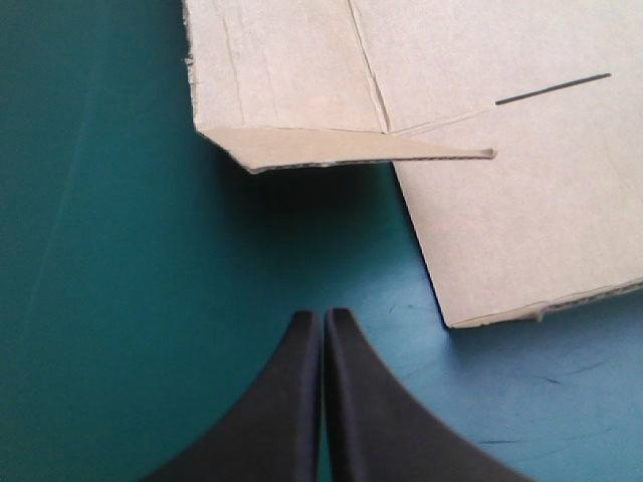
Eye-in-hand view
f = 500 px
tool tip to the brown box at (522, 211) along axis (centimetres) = 11.1
